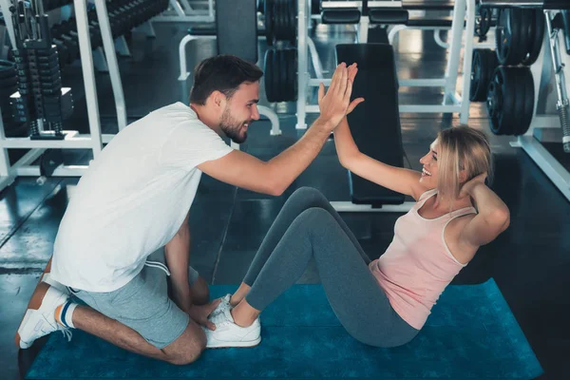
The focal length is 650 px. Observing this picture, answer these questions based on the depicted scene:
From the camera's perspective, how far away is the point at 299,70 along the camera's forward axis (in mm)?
4414

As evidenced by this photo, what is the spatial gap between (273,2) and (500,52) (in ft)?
5.19

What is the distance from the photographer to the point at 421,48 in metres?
6.75

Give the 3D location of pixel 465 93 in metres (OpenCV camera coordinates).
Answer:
(1.19, -0.64, 4.29)

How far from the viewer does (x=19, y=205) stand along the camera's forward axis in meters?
3.32

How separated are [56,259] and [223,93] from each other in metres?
0.71

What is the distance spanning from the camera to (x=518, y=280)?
265 cm

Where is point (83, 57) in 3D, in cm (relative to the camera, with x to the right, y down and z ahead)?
(-104, -69, 337)

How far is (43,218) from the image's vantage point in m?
3.17

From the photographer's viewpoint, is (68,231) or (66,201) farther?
(66,201)

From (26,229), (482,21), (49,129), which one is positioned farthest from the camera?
(482,21)

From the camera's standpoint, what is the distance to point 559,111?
11.2 feet

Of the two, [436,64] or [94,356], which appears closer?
[94,356]

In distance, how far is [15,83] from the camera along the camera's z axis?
3.70 m

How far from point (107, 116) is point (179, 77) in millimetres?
1036

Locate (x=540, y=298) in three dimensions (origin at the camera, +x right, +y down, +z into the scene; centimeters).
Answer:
(99, 42, 253)

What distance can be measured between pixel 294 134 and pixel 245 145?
0.39 metres

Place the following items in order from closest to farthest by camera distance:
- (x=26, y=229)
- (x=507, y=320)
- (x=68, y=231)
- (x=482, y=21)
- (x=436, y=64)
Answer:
(x=68, y=231)
(x=507, y=320)
(x=26, y=229)
(x=482, y=21)
(x=436, y=64)

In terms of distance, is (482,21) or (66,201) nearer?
(66,201)

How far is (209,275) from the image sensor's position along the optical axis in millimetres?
2662

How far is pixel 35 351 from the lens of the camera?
220cm

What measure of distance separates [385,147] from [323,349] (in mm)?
1420

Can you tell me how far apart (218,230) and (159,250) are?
3.21 feet
